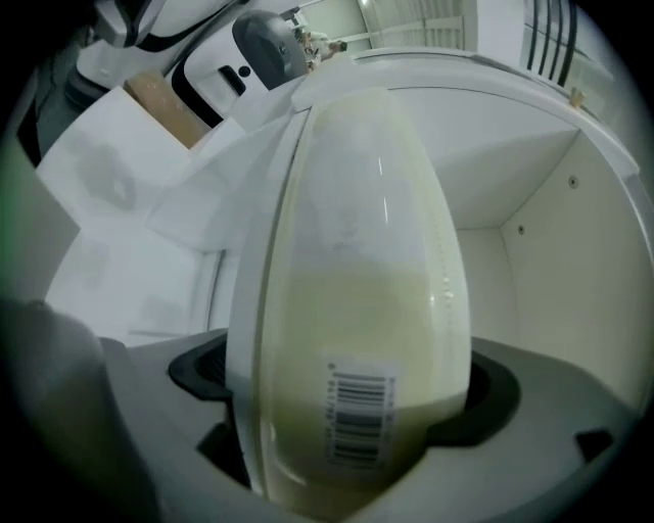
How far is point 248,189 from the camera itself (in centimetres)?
18.6

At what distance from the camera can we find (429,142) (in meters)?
0.111

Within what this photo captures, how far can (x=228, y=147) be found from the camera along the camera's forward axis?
0.420 feet

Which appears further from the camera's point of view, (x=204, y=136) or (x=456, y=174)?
(x=204, y=136)

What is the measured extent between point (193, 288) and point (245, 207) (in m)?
0.400

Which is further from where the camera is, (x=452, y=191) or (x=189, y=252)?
(x=189, y=252)

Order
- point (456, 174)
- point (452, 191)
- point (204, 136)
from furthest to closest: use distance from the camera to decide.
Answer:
point (204, 136) → point (452, 191) → point (456, 174)

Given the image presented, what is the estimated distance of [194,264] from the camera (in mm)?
412

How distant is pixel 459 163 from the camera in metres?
0.123

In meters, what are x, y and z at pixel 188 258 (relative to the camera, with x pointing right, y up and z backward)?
(-0.449, -0.002, -0.393)

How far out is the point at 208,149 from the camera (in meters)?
0.233

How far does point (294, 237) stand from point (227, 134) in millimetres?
400

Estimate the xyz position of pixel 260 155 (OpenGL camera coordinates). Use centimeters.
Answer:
(-7.3, 10.8, -13.7)

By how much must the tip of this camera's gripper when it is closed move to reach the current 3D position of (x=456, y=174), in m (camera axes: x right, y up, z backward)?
(0.154, 0.151, -0.029)

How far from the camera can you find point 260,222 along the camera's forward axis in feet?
0.269

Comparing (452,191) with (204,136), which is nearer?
(452,191)

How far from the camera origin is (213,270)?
40.6 centimetres

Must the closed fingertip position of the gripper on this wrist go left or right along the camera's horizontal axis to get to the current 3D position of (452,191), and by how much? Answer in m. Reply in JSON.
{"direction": "right", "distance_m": 0.168}

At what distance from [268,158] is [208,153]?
0.235 meters

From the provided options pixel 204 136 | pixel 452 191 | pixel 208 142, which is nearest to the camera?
pixel 452 191

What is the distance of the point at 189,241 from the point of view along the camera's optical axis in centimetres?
35.8

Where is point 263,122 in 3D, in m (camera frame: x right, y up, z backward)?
(-0.167, 0.345, -0.298)

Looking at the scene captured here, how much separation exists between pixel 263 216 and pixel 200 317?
1.621 feet

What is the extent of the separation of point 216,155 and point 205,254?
1.395ft

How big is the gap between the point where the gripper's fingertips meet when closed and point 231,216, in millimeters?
256

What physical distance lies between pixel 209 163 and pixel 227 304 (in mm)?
361
